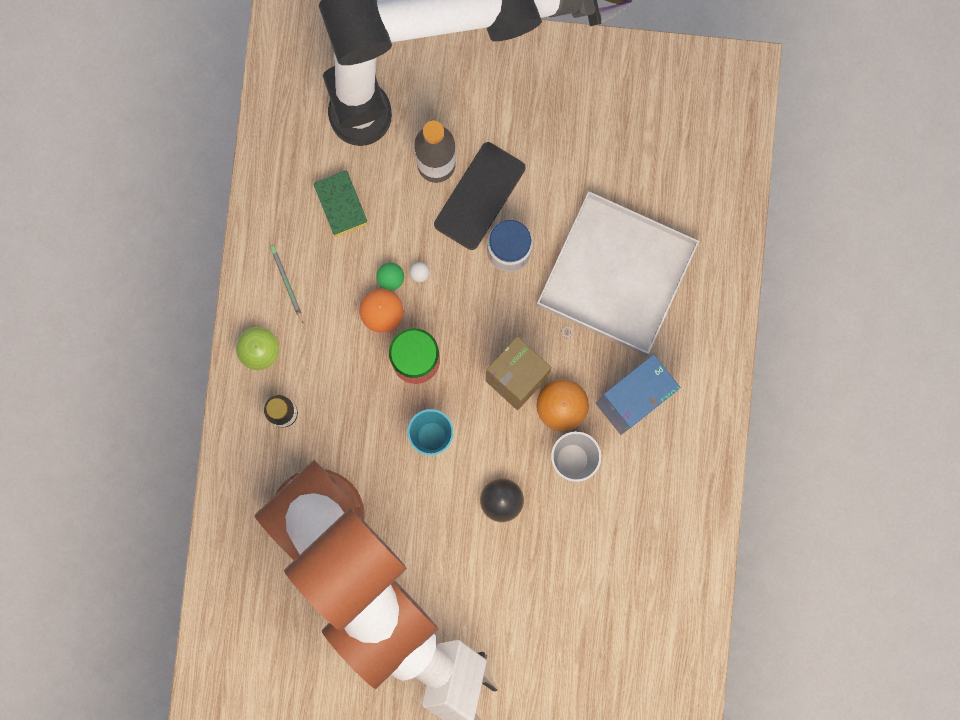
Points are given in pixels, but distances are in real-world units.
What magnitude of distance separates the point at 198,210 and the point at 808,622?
1.411 metres

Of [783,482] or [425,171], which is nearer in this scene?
[425,171]

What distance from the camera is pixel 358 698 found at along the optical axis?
2.815 meters

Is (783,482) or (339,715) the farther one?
(783,482)

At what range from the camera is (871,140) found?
364.5 centimetres

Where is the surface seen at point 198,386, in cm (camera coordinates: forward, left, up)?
(359.2, 54.0, -5.1)

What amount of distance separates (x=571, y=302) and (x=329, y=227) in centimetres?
39.0

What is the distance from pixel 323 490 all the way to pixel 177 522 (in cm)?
100.3

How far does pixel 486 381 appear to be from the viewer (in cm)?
284.9

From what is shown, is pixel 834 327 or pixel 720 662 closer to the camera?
pixel 720 662

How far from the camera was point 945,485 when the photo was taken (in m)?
3.581

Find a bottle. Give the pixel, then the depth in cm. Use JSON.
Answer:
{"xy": [280, 411], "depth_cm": 275.9}

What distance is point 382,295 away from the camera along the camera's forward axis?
2.818m

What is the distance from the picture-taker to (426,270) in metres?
2.852

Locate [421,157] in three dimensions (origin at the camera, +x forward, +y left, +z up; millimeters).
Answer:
(2750, 86, 297)

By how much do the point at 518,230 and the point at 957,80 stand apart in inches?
50.62

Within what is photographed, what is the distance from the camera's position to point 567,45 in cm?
291.5

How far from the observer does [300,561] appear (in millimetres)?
2381
